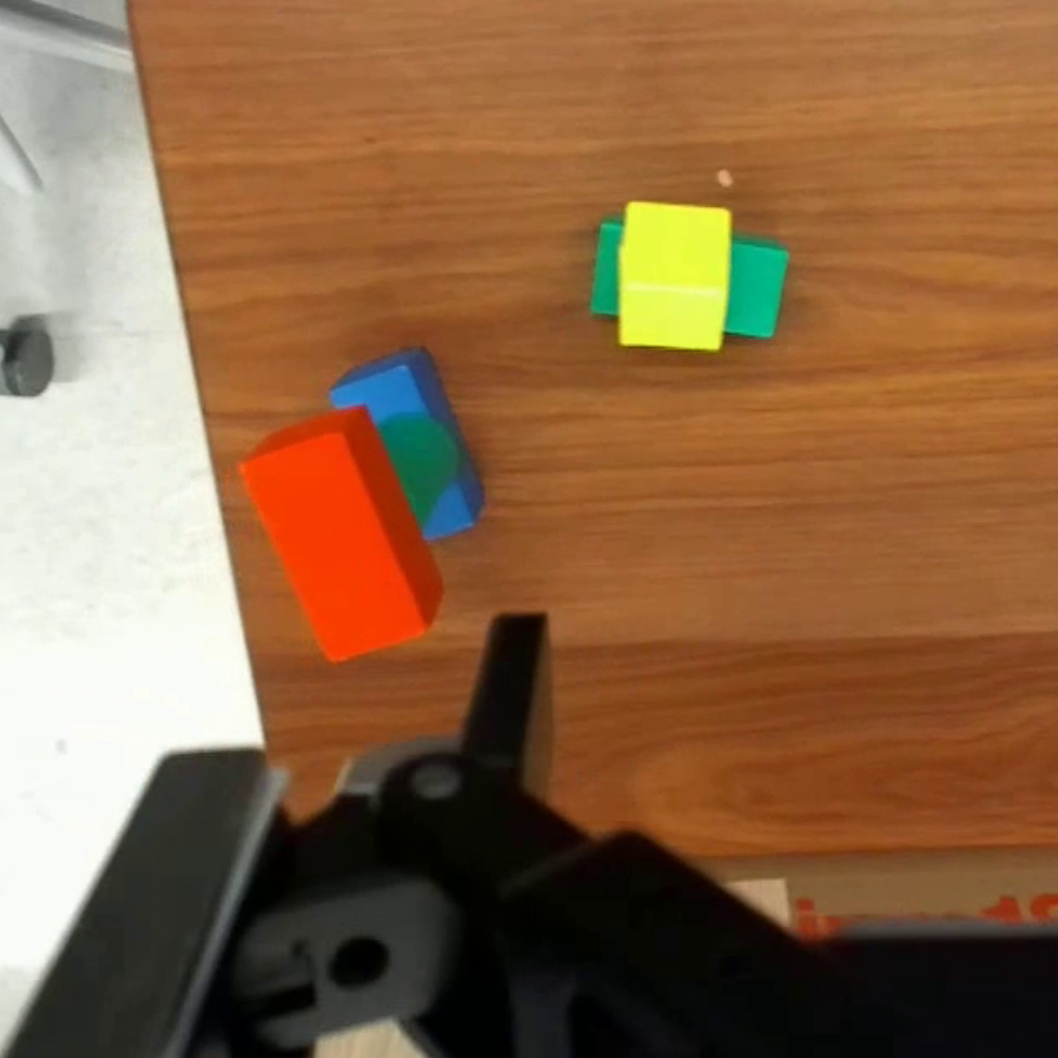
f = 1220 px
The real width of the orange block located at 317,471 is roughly four centimetres.
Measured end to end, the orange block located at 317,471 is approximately six centimetres.
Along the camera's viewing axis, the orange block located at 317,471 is thirty centimetres out.
